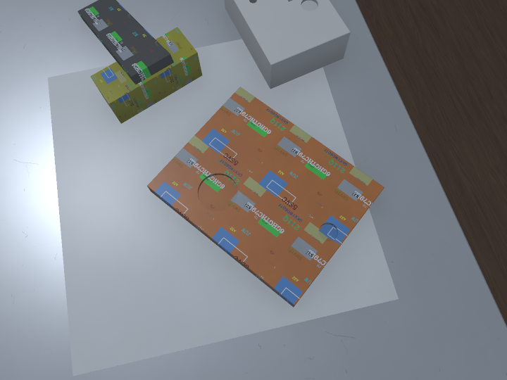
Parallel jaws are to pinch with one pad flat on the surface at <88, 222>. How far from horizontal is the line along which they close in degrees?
90
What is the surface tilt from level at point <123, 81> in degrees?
0
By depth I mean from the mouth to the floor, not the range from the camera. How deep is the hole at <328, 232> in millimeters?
5
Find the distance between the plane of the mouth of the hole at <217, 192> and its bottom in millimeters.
4
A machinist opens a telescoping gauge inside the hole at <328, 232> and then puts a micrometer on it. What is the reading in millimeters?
19
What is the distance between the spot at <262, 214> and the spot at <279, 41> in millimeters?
193
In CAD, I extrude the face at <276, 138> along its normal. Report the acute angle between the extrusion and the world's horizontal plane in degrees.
90
